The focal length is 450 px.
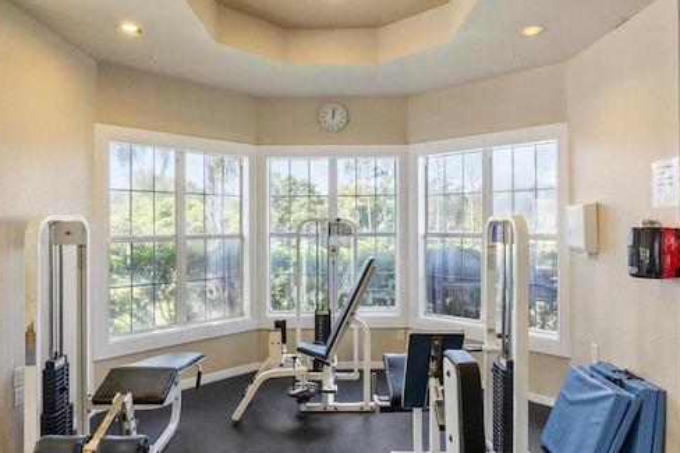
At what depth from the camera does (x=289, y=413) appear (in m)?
3.53

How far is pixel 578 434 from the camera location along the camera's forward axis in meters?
2.67

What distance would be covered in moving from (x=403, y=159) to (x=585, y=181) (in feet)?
5.59

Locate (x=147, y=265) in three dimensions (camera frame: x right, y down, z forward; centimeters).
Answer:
(-172, 35, 396)

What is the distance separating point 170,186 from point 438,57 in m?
2.58

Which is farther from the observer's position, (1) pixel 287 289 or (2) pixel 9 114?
(1) pixel 287 289

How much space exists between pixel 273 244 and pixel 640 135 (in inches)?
127

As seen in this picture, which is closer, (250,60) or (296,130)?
(250,60)

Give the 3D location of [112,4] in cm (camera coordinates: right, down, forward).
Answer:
(-135, -131, 263)

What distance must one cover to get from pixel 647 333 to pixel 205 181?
3.70 metres

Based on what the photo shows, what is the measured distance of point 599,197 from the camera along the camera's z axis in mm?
3156

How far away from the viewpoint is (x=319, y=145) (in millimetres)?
4506

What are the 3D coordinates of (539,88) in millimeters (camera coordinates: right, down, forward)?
(1641, -1134, 3680)

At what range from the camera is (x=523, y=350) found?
95.6 inches

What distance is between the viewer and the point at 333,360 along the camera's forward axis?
3.58 meters

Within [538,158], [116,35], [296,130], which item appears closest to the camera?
[116,35]

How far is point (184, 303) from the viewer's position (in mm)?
4140

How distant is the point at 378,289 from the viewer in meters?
4.61

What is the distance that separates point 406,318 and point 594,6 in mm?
3026

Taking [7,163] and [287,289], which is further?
[287,289]

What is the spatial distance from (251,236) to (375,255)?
1.29m

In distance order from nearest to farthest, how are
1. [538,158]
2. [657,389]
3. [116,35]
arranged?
[657,389] → [116,35] → [538,158]

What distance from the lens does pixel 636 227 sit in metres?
2.58
